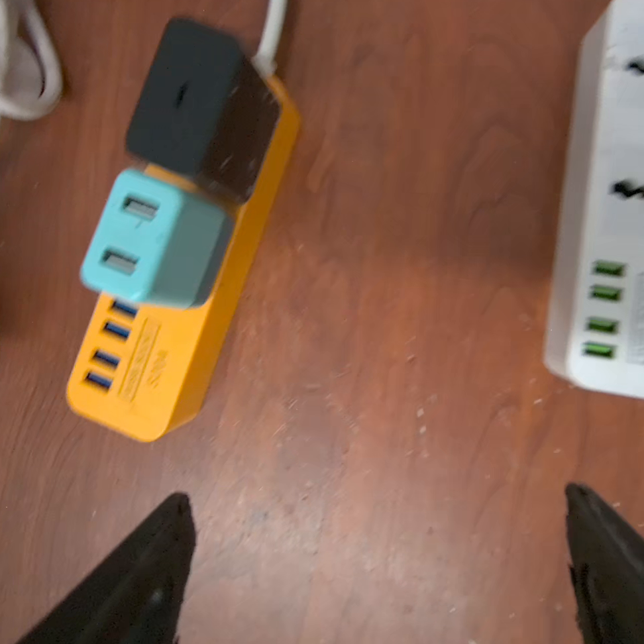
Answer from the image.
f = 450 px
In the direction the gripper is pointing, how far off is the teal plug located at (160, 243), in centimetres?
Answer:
The teal plug located at (160, 243): 7.6 centimetres.
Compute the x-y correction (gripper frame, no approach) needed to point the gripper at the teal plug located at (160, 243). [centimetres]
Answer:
Aligning the claw with the teal plug located at (160, 243) in the gripper frame takes 7.9 centimetres to the left and 2.7 centimetres up.
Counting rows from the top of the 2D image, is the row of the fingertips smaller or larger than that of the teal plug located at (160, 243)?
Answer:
The row number is larger for the fingertips.
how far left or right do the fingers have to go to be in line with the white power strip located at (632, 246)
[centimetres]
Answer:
9.9 centimetres to the right to line up with the white power strip located at (632, 246).
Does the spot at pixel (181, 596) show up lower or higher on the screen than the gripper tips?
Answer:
The spot at pixel (181, 596) is lower in the frame.
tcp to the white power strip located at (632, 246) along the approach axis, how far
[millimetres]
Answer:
Around 107 millimetres forward.
